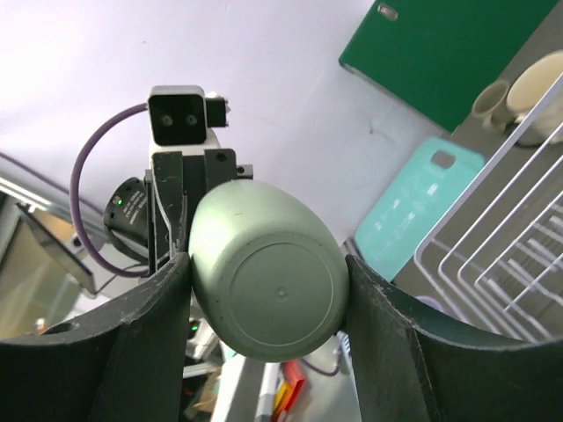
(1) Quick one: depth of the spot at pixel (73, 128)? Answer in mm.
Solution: about 783 millimeters
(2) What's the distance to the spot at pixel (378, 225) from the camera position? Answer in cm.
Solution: about 79.8 centimeters
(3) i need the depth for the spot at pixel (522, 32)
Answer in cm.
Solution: about 64.2 centimeters
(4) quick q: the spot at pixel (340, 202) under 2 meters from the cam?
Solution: yes
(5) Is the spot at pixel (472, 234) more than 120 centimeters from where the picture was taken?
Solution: no
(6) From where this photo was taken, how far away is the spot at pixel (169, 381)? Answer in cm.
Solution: about 10.3 centimeters
